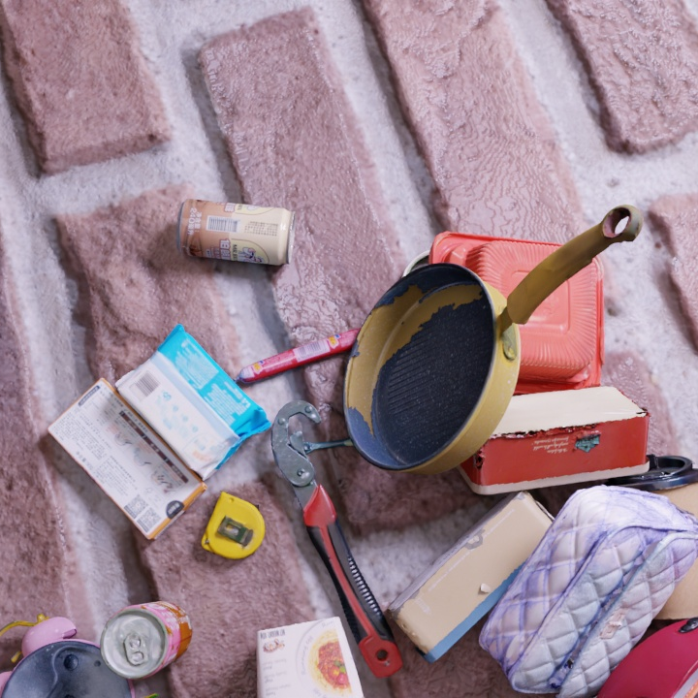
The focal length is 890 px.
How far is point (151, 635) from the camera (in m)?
0.745
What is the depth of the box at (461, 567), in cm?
81.3
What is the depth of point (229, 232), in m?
0.882
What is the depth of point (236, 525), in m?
0.840
